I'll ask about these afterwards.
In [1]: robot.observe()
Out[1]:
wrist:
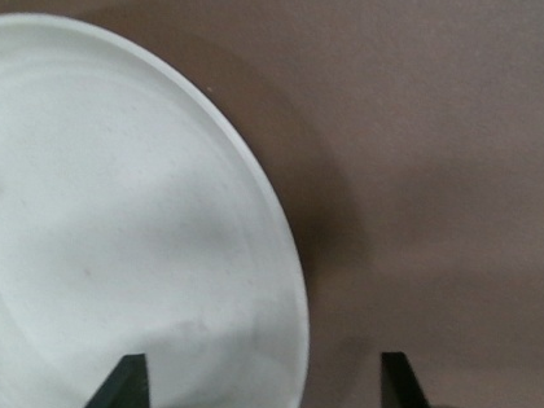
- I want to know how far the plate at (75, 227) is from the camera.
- 20.4 cm
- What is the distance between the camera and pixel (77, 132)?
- 19.1 cm
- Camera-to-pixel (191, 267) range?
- 19.0 cm
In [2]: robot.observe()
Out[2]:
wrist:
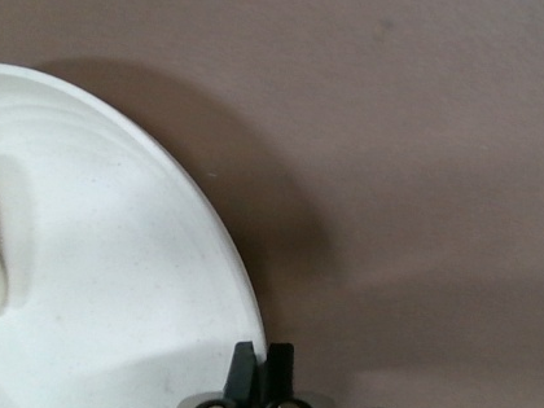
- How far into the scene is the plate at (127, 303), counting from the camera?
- 19.6 cm
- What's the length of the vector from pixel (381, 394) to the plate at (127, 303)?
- 10.0 cm
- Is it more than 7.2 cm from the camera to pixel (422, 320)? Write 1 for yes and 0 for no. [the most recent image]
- 1
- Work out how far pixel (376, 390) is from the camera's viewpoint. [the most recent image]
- 17.1 cm
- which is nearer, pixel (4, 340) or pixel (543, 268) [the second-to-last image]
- pixel (543, 268)
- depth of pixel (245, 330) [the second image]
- 17.6 cm
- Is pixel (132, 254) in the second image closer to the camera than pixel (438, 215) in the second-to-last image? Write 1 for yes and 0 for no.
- 0
